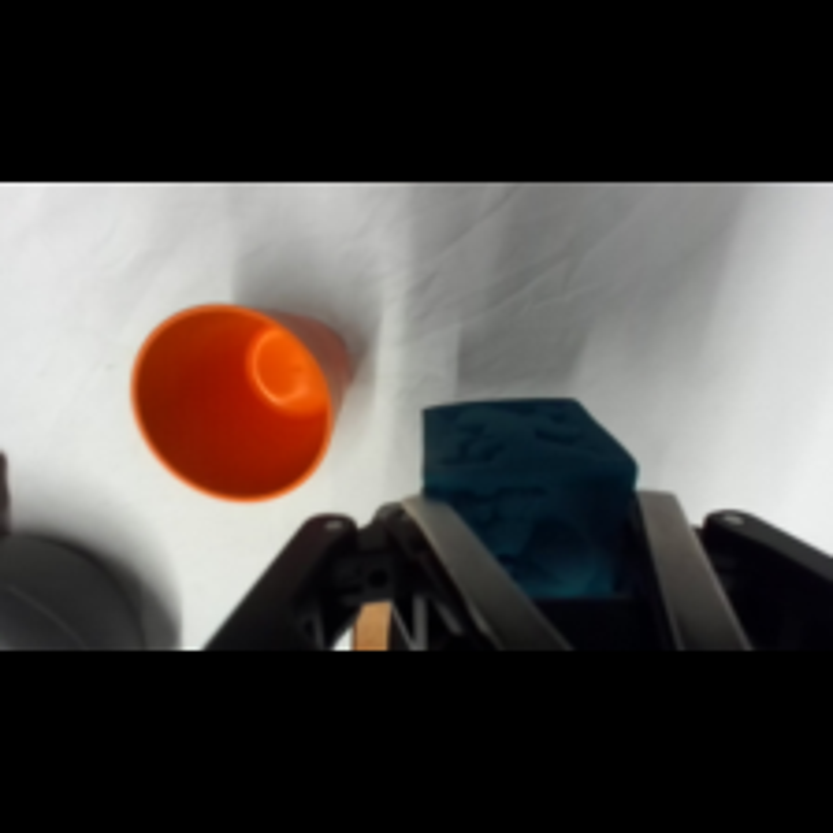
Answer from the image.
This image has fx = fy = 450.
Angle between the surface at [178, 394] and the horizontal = 85 deg
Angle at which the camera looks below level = 74 deg
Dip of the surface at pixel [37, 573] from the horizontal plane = 73 deg
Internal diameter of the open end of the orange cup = 74 millimetres
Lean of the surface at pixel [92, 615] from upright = 18 deg
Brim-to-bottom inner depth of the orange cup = 77 millimetres
